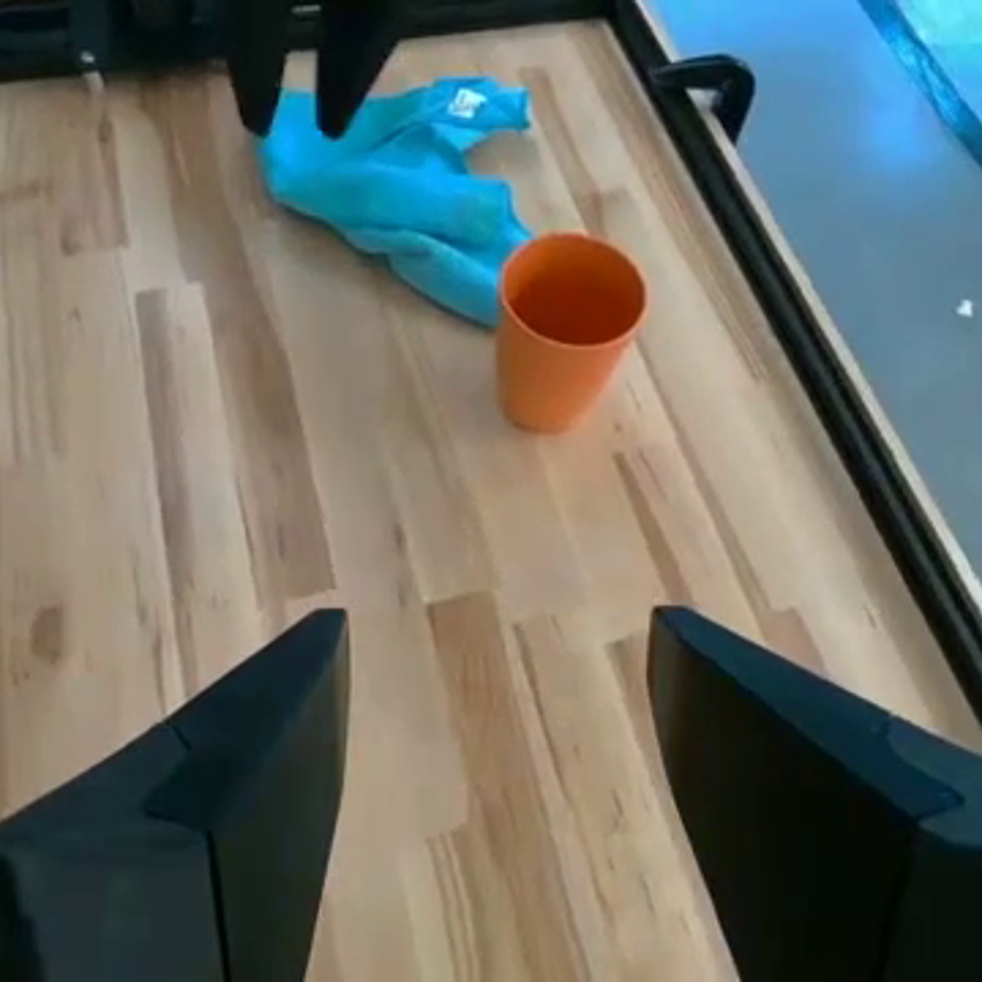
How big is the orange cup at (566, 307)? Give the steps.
True span ≈ 11.2 cm
Opposite edges: (511, 418), (600, 240)
Span in the image = √((600 - 511)² + (418 - 240)²) = 199 px
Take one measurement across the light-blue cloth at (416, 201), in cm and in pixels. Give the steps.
True span ≈ 15.3 cm
Opposite edges: (282, 201), (511, 201)
Span in the image = 511 - 282 = 229 px
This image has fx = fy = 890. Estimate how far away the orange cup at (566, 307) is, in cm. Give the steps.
Distance from the camera = focal length · true span / span in the image = 890 · 11.2 / 199 = 50.1 cm
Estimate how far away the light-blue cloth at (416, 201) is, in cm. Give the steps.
Distance from the camera = focal length · true span / span in the image = 890 · 15.3 / 229 = 59.5 cm
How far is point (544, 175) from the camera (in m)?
0.650
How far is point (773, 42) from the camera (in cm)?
215.8
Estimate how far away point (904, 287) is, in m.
1.786
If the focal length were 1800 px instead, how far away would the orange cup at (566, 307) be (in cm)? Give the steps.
Distance from the camera = focal length · true span / span in the image = 1800 · 11.2 / 199 = 101.3 cm
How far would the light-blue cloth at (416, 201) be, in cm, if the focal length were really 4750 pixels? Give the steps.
Distance from the camera = focal length · true span / span in the image = 4750 · 15.3 / 229 = 317.4 cm
